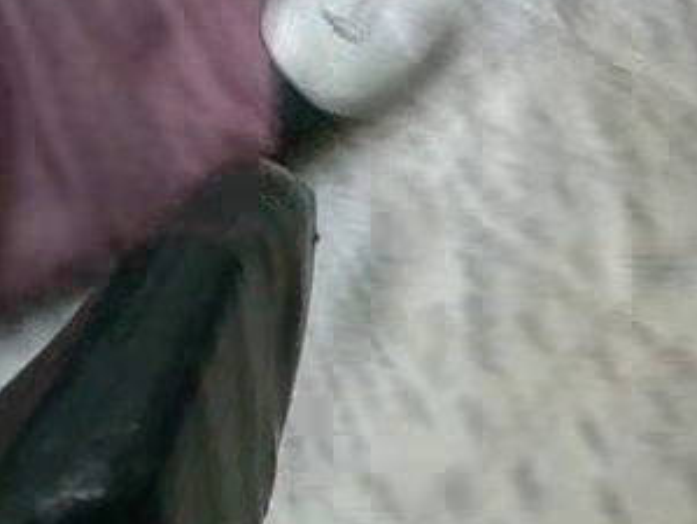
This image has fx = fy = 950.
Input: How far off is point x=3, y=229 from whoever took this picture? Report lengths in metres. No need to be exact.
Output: 0.24
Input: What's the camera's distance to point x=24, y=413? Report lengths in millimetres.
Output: 67
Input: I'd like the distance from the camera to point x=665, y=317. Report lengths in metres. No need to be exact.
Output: 0.26
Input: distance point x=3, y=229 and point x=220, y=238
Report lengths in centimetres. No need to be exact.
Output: 18
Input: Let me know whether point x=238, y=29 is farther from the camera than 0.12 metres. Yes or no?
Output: Yes
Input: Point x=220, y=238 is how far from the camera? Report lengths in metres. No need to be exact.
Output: 0.08
